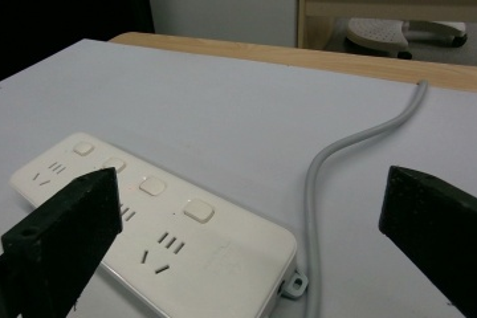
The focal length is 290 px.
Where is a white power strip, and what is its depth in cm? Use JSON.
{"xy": [200, 256], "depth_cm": 15.2}
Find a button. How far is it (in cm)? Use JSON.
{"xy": [199, 210], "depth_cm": 17.2}
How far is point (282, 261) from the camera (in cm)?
14.4
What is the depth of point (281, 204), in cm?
20.5
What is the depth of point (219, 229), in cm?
16.2
